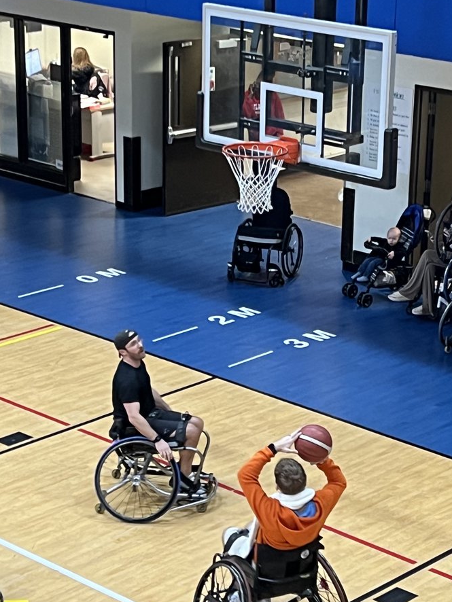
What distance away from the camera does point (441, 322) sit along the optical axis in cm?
1377

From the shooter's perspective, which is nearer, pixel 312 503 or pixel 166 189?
pixel 312 503

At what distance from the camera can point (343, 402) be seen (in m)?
12.5

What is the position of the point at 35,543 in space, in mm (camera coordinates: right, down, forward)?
(-1446, 1846, 9725)

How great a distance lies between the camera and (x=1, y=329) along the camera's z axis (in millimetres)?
14398

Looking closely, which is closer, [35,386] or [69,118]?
[35,386]

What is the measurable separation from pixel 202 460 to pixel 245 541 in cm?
199

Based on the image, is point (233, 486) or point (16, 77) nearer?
point (233, 486)

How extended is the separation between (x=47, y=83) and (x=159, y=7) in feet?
19.5

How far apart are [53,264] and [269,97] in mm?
4690

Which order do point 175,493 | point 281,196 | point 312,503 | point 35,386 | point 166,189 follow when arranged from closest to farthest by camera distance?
point 312,503, point 175,493, point 35,386, point 281,196, point 166,189

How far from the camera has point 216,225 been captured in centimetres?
1893

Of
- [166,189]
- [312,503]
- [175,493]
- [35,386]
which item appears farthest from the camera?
[166,189]

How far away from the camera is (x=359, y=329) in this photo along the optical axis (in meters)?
14.6

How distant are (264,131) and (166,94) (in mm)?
5455

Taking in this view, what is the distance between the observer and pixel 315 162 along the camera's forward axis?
13.1 metres

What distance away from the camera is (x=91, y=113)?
22.5 metres

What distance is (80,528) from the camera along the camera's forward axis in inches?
393

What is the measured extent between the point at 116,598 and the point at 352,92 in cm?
589

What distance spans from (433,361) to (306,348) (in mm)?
1387

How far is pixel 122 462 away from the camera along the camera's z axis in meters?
10.3

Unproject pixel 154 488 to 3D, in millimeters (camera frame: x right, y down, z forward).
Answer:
(-566, 1484, 10136)

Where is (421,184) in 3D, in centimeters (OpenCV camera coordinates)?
(243, -145, 1595)
